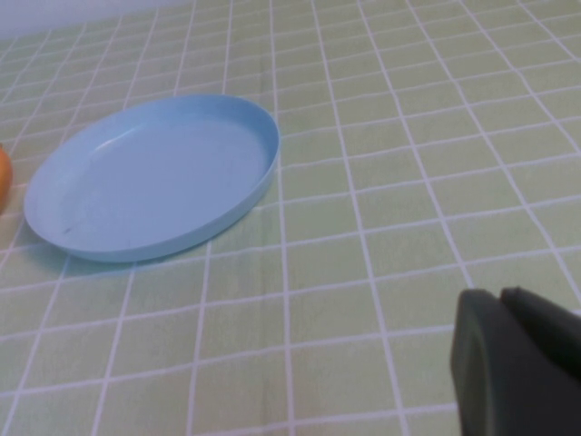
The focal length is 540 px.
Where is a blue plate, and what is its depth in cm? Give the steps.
Location: (154, 177)
Opposite edges: (26, 221), (279, 140)
Size in the image = sqrt((279 - 26)^2 + (221 - 140)^2) = 266 px
True size ≈ 18.0 cm
Distance = focal length * true size / size in the image = 540 * 18.0 / 266 = 36.5 cm
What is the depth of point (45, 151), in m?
0.459
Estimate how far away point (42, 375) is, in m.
0.283
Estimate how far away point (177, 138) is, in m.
0.438
